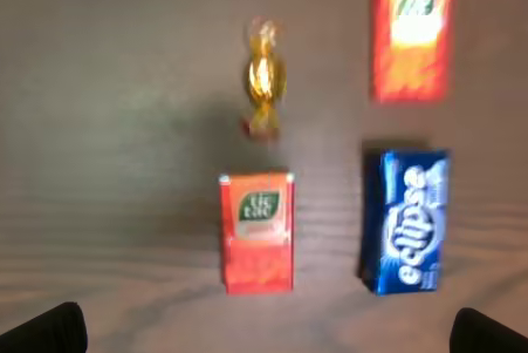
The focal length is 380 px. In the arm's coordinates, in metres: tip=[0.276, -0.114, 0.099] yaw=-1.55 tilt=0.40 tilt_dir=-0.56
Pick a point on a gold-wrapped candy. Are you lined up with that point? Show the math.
Gold-wrapped candy: pixel (266, 72)
Where the gripper would land: (229, 236)
Error right in the image ≈ 0.020 m
Error up in the image ≈ 0.081 m
Image right, in the arm's axes = (cos(yaw), sin(yaw)) = (cos(-1.55), sin(-1.55)) = (0.021, -1.000)
Image up, in the arm's axes = (-sin(yaw), cos(yaw)) = (1.000, 0.021)
Move = error right × image right + error up × image up = 0.020 × (0.021, -1.000) + 0.081 × (1.000, 0.021) = (0.081, -0.018) m
New position = tip + move = (0.276, -0.114) + (0.081, -0.018) = (0.357, -0.132) m
Distance to move = √(0.081² + (-0.018)²) = 0.083 m
Lined up (within 0.02 m)? 0.083 ≥ 0.02, so no
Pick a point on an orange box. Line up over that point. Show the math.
Orange box: pixel (259, 194)
Where the gripper would land: (229, 236)
Error right in the image ≈ 0.015 m
Error up in the image ≈ 0.021 m
Image right, in the arm's axes = (cos(yaw), sin(yaw)) = (cos(-1.55), sin(-1.55)) = (0.021, -1.000)
Image up, in the arm's axes = (-sin(yaw), cos(yaw)) = (1.000, 0.021)
Move = error right × image right + error up × image up = 0.015 × (0.021, -1.000) + 0.021 × (1.000, 0.021) = (0.021, -0.015) m
New position = tip + move = (0.276, -0.114) + (0.021, -0.015) = (0.297, -0.129) m
Distance to move = √(0.021² + (-0.015)²) = 0.026 m
Lined up before moving (within 0.02 m)? 0.026 ≥ 0.02, so no
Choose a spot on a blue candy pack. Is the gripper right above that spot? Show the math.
Blue candy pack: pixel (404, 172)
Where the gripper would land: (229, 236)
Error right in the image ≈ 0.085 m
Error up in the image ≈ 0.032 m
Image right, in the arm's axes = (cos(yaw), sin(yaw)) = (cos(-1.55), sin(-1.55)) = (0.021, -1.000)
Image up, in the arm's axes = (-sin(yaw), cos(yaw)) = (1.000, 0.021)
Move = error right × image right + error up × image up = 0.085 × (0.021, -1.000) + 0.032 × (1.000, 0.021) = (0.034, -0.084) m
New position = tip + move = (0.276, -0.114) + (0.034, -0.084) = (0.310, -0.198) m
Distance to move = √(0.034² + (-0.084)²) = 0.091 m
Lined up (within 0.02 m)? 0.091 ≥ 0.02, so no
